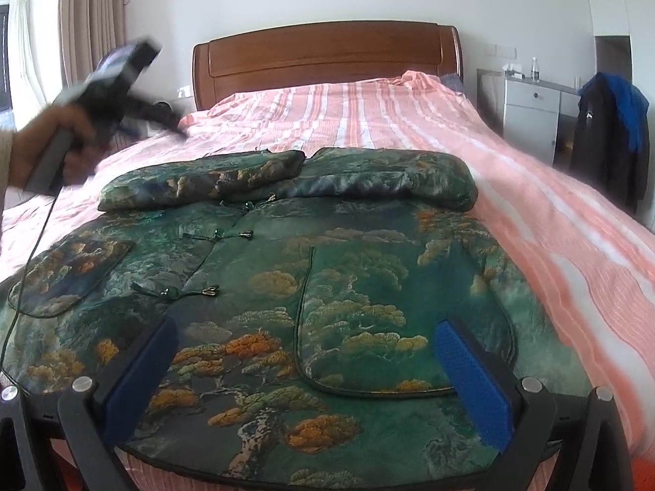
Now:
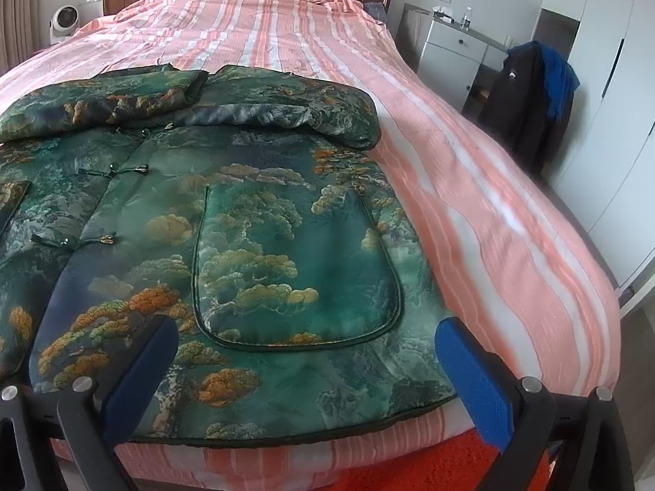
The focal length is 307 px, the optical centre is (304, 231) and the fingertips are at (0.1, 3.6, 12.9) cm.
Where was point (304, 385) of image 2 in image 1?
[410, 433]
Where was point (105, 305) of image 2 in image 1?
[200, 347]
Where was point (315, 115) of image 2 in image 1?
[412, 178]
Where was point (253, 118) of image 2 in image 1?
[353, 186]
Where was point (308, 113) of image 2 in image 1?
[405, 177]
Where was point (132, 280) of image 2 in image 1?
[232, 328]
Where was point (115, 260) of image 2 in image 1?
[216, 309]
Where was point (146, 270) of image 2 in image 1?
[248, 319]
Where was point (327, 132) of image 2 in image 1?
[425, 194]
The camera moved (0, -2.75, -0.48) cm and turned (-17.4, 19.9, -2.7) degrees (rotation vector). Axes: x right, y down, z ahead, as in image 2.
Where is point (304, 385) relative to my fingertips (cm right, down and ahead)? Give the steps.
Match in image 1: (410, 433)
Lens distortion: too large to triangulate
Depth ~ 14.7 cm
Right of the camera ~ 0.0 cm
Down from the camera ~ 8.1 cm
From the fingertips = (right, down, depth) - fingertips = (0.0, 8.1, 14.7) - (0.1, 3.6, 12.9) = (-0.1, 4.5, 1.8) cm
Would the fingertips close on that exact spot? no
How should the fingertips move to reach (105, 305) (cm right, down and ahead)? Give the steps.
Match in image 1: (200, 347)
Lens distortion: large, but it mostly cancels out here
With the camera's turn undone = (200, 347) rotated by (17.4, -19.9, 2.7) degrees = (68, 252)
Disparity in y = 252 - 305 = -53 px
Pixels from centre = 252 - 231 = 21 px
Depth = (focal length * move down - pixels from centre * move ahead) / disparity = (307 * (-2.75) - 21 * (-0.48)) / (-53) = (-844.25 - (-10.08)) / (-53) = -834.17 / (-53) = 15.7 cm
Right of the camera ~ -12.4 cm
Down from the camera ~ 4.6 cm
From the fingertips = (right, down, depth) - fingertips = (-12.4, 4.6, 15.7) - (0.1, 3.6, 12.9) = (-12.5, 1.0, 2.8) cm
Would the fingertips close on that exact spot? no
